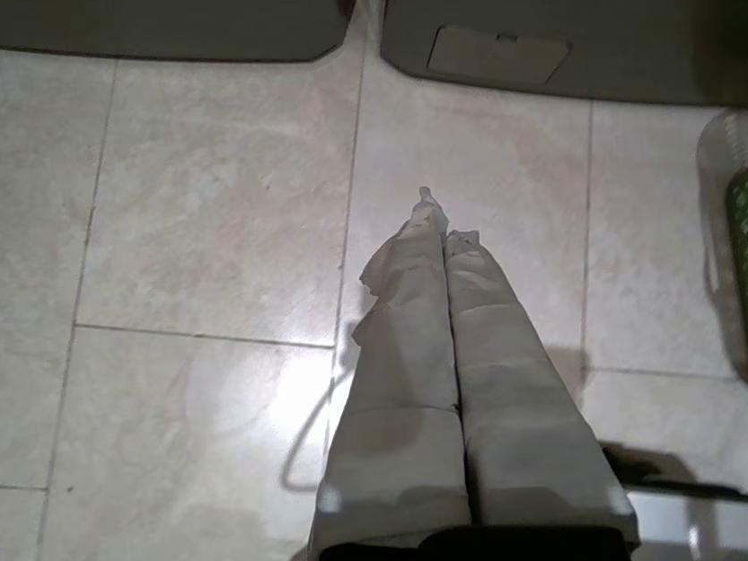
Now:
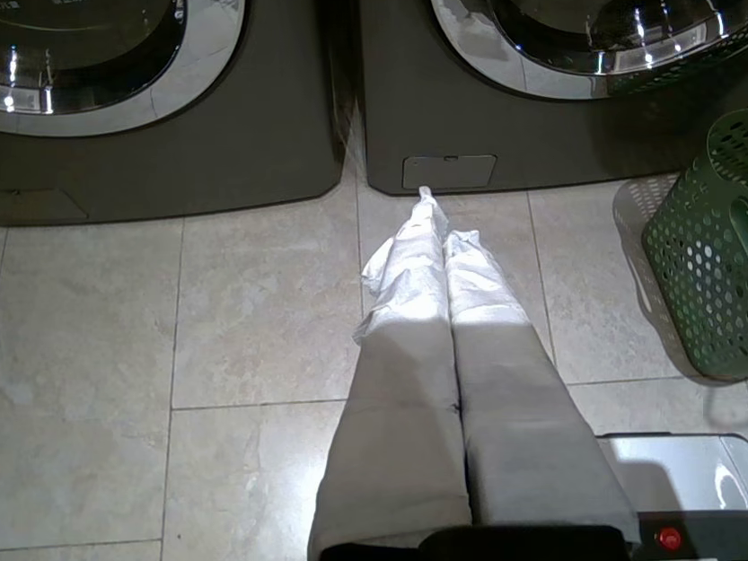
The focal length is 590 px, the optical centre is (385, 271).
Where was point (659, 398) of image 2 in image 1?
[702, 403]
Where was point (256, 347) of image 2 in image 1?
[198, 258]
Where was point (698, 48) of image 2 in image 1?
out of view
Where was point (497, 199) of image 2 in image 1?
[550, 106]
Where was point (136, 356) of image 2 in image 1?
[32, 246]
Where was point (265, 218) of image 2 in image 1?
[231, 79]
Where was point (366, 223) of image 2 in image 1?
[370, 109]
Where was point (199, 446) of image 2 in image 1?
[108, 378]
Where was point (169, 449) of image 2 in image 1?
[67, 376]
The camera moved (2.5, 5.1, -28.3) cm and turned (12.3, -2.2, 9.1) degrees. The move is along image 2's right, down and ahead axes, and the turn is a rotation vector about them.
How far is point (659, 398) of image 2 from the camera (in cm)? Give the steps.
In image 1: (702, 403)
Lens distortion: small
With the camera's turn undone = (702, 403) rotated by (-12.3, 2.2, -9.1) degrees = (783, 489)
Shift in x = 783 - 659 = 124 px
Pixels from centre = 783 - 385 = 398 px
Depth = (focal length * move right - pixels from centre * move ahead) / shift = (590 * 2.5 - 398 * (-28.3)) / 124 = (1475 - (-11263.4)) / 124 = 12738.4 / 124 = 102.7 cm
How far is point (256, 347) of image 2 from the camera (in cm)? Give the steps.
In image 1: (198, 258)
Lens distortion: small
With the camera's turn undone = (198, 258) rotated by (-12.3, 2.2, -9.1) degrees = (229, 414)
Shift in y = 414 - 347 = 67 px
Pixels from centre = 414 - 271 = 143 px
Depth = (focal length * move down - pixels from centre * move ahead) / shift = (590 * 5.1 - 143 * (-28.3)) / 67 = (3009 - (-4046.9)) / 67 = 7055.9 / 67 = 105.3 cm
